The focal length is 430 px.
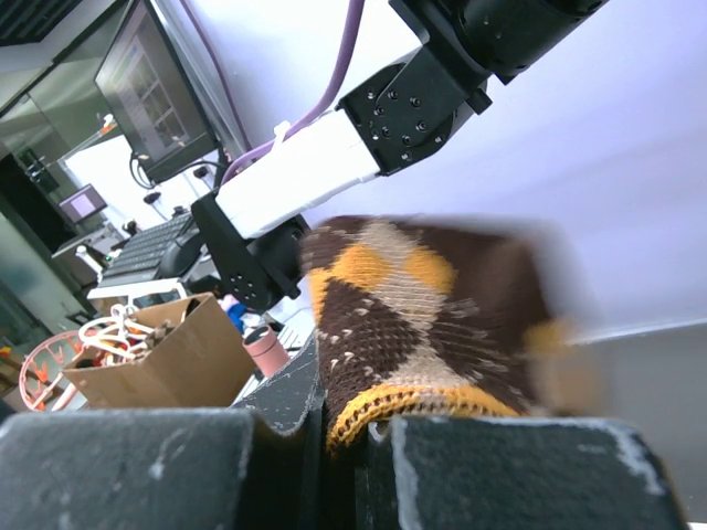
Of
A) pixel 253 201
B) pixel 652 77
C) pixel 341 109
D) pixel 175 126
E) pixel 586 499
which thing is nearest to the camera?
pixel 586 499

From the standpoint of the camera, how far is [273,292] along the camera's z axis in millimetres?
426

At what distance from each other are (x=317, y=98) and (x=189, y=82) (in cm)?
18.4

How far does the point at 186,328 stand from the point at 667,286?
0.954 metres

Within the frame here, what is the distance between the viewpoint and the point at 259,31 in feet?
2.066

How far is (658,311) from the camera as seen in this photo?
654mm

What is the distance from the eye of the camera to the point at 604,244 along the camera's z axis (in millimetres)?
630

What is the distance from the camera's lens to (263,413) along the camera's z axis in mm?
72

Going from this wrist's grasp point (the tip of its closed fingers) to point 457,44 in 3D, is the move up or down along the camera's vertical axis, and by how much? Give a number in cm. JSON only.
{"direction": "up", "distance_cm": 14.0}

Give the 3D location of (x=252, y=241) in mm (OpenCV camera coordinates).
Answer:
(-95, -26, 408)

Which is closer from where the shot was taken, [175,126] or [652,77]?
[652,77]

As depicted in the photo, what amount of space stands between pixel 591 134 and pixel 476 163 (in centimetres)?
15.1

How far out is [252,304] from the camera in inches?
17.13

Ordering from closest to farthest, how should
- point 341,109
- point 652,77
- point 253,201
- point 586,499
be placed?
1. point 586,499
2. point 341,109
3. point 253,201
4. point 652,77

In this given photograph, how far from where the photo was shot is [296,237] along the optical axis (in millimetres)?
451

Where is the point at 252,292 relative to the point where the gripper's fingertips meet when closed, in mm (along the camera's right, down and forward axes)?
(-96, 3, 278)

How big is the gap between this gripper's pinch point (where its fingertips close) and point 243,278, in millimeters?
291

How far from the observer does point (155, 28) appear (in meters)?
0.540

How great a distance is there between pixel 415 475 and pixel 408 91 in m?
0.242

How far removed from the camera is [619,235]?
2.023 feet

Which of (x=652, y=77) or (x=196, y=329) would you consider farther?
(x=196, y=329)

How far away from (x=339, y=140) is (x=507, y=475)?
0.276 meters

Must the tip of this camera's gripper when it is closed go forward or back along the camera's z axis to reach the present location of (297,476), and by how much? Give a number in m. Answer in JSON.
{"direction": "back", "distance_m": 0.097}

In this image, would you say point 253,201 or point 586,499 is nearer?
point 586,499

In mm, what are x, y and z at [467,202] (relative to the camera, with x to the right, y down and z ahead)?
(176, -102, 667)

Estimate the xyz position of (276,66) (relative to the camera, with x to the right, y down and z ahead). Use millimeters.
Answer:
(-116, -304, 648)

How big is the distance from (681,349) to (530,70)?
407mm
